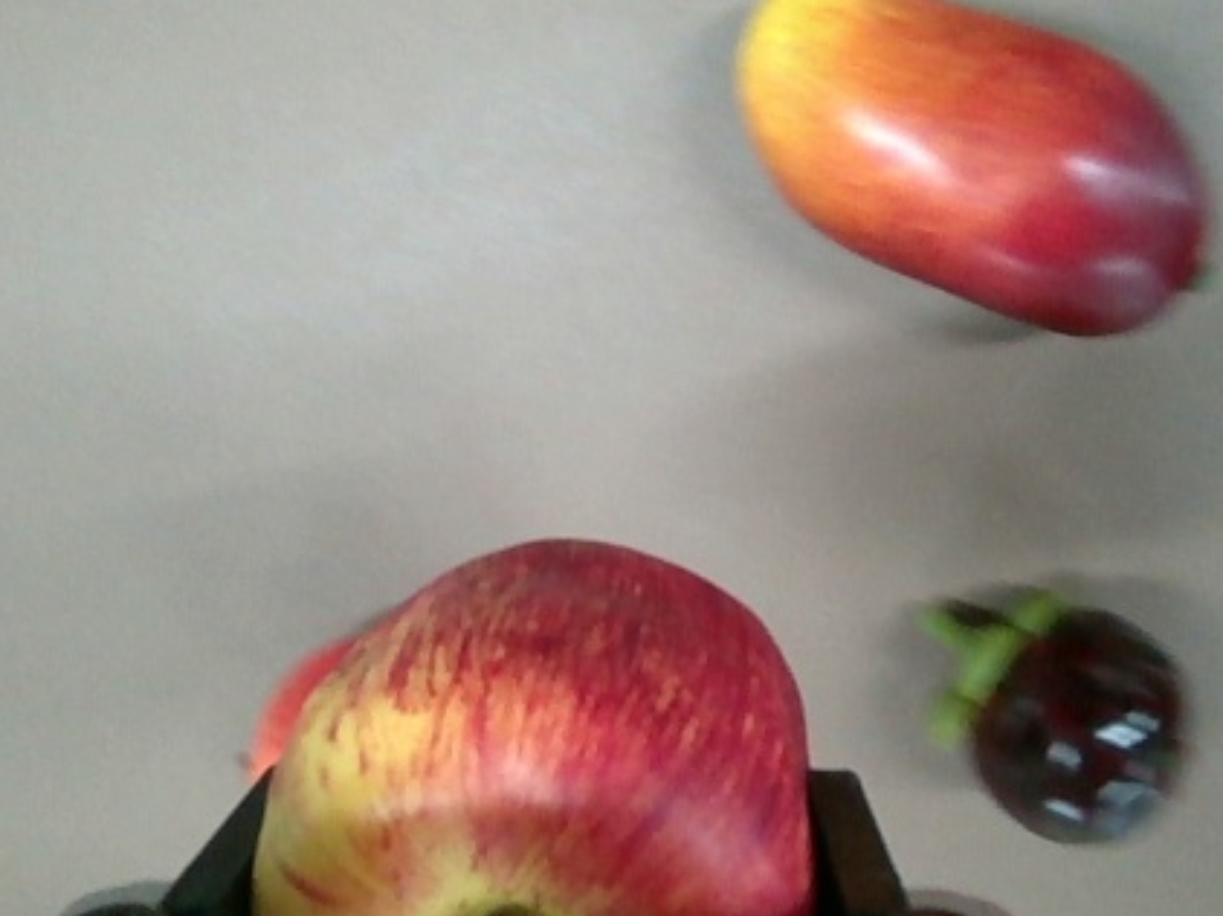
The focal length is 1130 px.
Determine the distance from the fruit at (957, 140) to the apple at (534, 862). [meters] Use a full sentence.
The direct distance between the fruit at (957, 140) and the apple at (534, 862) works out to 0.190m.
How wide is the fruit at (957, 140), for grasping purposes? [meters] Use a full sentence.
The width of the fruit at (957, 140) is 0.061m.
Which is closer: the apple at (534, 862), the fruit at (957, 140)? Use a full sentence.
Between the apple at (534, 862) and the fruit at (957, 140), the one that comes first in depth is the apple.
